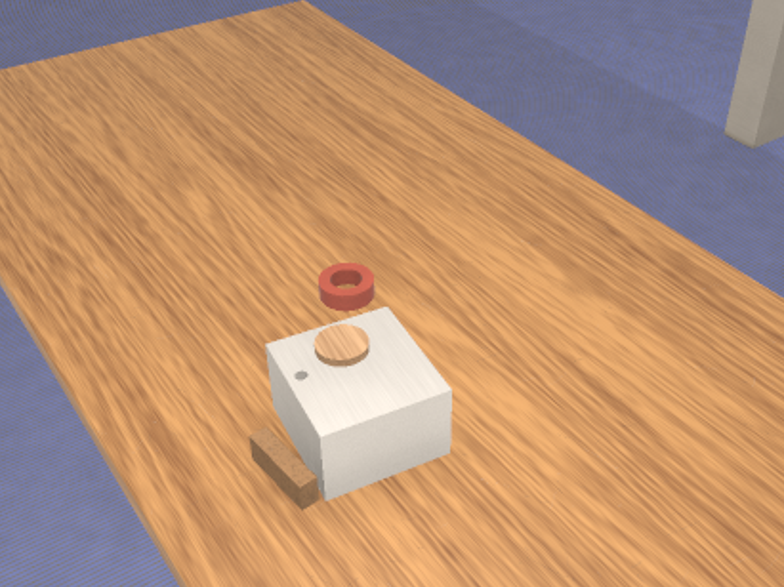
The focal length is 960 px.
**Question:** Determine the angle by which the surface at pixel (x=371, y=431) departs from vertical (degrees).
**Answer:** 0 deg

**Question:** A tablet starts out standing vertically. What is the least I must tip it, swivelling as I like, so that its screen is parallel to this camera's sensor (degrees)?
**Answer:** 38 deg

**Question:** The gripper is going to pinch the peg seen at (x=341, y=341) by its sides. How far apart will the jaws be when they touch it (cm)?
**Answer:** 4.4 centimeters

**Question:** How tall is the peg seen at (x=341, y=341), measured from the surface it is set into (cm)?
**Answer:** 0.8 centimeters

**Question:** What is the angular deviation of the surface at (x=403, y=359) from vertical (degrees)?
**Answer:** 90 deg

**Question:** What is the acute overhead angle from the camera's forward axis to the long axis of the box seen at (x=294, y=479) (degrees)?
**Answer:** 38 deg

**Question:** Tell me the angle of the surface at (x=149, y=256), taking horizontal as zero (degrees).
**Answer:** 0 deg

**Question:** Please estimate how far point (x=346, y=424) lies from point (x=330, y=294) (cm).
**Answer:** 23.5 centimeters

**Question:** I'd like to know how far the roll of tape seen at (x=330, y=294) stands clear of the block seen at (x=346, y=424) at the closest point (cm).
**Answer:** 9.1 centimeters

